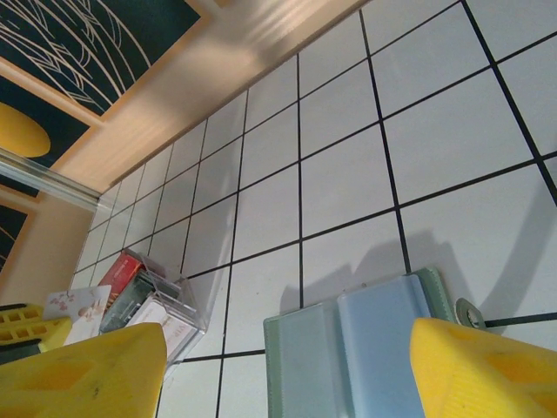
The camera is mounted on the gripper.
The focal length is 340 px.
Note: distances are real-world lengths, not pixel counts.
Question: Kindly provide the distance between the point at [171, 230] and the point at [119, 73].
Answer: 28.8 cm.

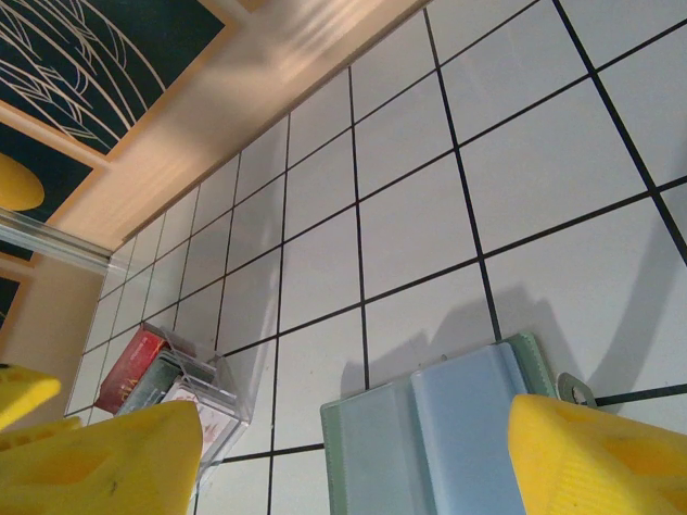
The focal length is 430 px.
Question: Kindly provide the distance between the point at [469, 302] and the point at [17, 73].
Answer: 61.8 cm.

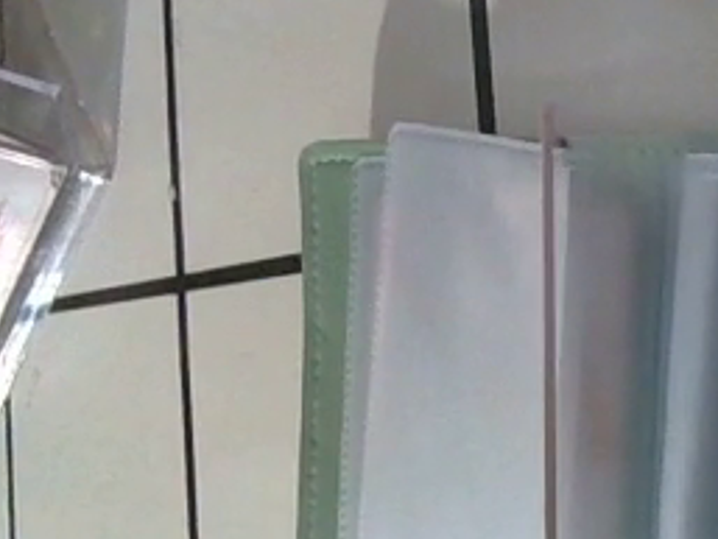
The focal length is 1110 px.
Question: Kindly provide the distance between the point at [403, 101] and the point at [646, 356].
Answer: 7.2 cm.

